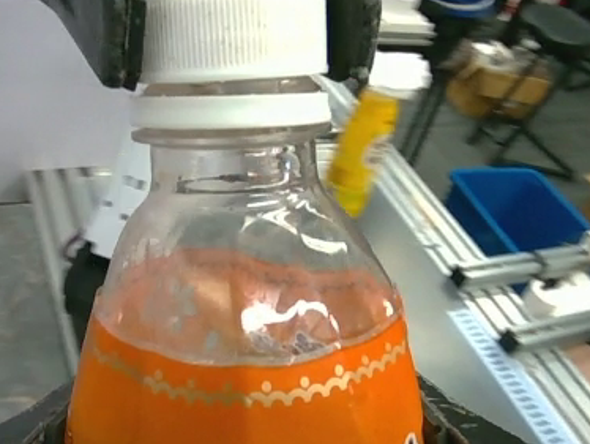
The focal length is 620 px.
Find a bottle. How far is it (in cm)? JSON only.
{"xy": [246, 441], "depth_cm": 7.9}
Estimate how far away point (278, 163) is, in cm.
8.9
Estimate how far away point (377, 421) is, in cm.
8.4
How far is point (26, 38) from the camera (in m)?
0.674
